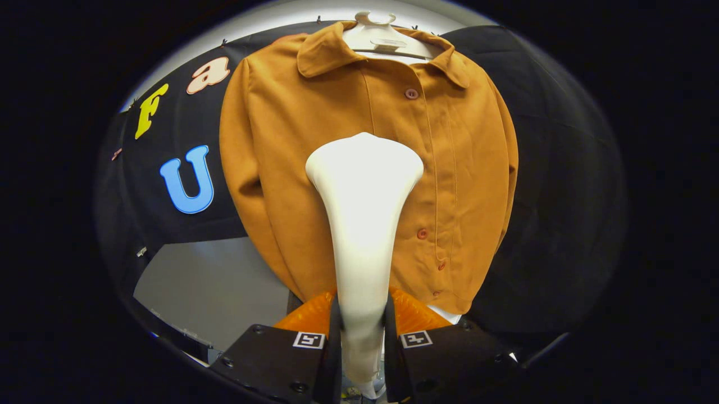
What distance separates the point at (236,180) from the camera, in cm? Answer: 15.8
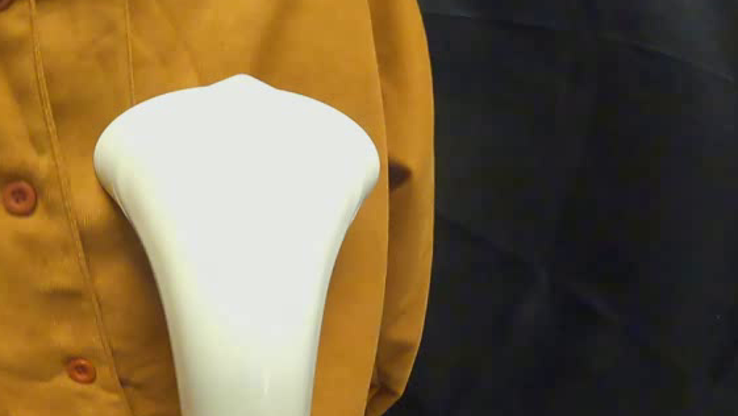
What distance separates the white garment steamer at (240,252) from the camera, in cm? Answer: 11.5
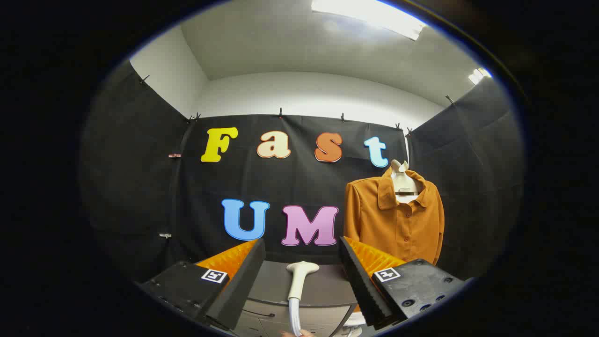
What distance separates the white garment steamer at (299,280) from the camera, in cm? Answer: 33.6
